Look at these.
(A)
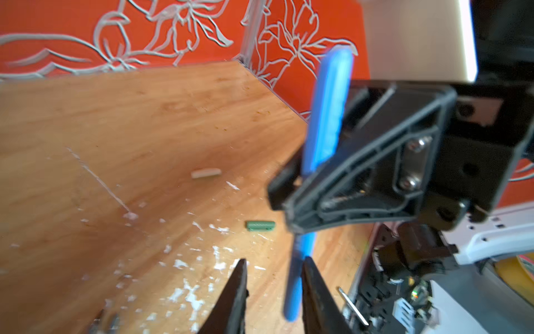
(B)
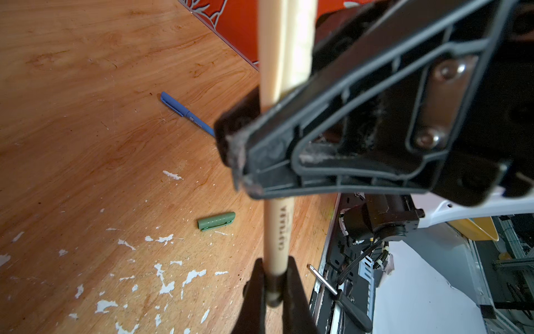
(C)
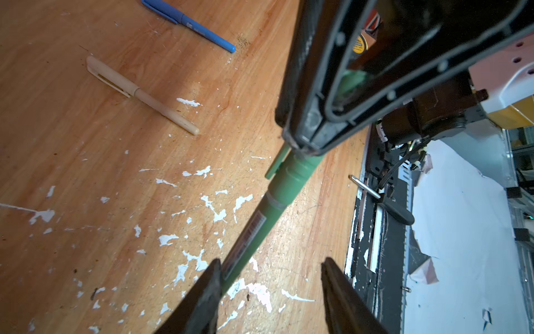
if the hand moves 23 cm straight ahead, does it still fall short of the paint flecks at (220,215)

no

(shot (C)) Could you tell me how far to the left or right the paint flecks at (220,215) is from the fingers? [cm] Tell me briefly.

Close to 6.0 cm to the left.

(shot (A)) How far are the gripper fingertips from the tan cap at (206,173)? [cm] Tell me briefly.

It's 32.1 cm.

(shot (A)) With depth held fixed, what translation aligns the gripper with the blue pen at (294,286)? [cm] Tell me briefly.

Correction is 1.3 cm to the right and 1.9 cm down.

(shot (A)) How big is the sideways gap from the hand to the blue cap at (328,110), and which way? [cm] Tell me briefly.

Something like 2.4 cm to the right.

